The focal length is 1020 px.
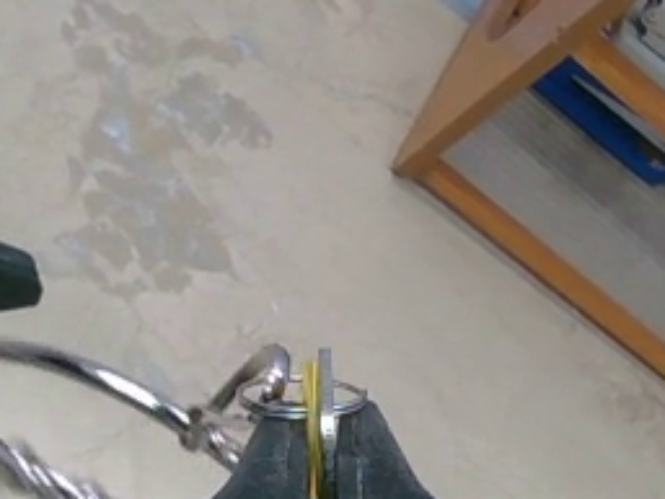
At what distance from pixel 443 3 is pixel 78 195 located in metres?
0.30

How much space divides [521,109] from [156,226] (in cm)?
28.2

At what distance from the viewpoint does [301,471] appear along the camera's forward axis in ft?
0.37

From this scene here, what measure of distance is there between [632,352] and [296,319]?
0.23 m

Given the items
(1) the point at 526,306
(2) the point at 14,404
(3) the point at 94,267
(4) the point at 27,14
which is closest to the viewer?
(2) the point at 14,404

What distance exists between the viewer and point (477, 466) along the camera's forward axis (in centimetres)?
55.4

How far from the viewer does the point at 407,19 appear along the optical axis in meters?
0.67

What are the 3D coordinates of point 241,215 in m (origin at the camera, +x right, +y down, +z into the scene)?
(-0.048, -0.017, 0.548)

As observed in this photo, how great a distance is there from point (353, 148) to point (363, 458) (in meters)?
0.49

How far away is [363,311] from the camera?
56.0cm

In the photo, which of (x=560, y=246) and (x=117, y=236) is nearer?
(x=117, y=236)

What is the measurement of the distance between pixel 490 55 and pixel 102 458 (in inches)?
12.13

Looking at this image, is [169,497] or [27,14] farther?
[27,14]

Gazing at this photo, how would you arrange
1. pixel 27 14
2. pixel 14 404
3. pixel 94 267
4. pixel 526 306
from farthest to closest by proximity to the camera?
1. pixel 526 306
2. pixel 27 14
3. pixel 94 267
4. pixel 14 404

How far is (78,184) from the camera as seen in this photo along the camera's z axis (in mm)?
510

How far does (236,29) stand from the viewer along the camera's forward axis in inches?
23.51

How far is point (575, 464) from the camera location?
58.7 centimetres

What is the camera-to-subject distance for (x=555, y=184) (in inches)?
26.48

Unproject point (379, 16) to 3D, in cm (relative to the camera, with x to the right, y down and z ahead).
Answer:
(3.0, -14.7, 65.8)

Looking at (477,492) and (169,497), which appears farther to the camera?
(477,492)

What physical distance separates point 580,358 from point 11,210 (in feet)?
1.13

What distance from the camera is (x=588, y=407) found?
0.61 m

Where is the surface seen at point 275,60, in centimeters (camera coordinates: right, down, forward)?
(-3.3, -10.9, 60.2)
